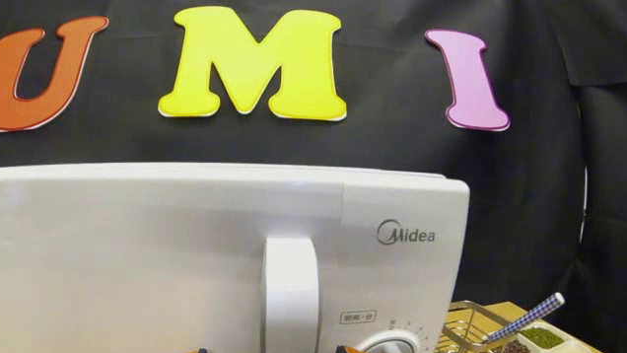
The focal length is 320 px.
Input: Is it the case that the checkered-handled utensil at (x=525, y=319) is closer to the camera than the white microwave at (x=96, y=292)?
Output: no
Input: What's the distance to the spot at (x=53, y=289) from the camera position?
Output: Maybe 11.2 cm.
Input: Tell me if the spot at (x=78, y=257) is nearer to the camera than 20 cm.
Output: yes
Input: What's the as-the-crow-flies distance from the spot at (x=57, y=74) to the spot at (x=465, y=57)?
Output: That's roughly 85.5 cm.
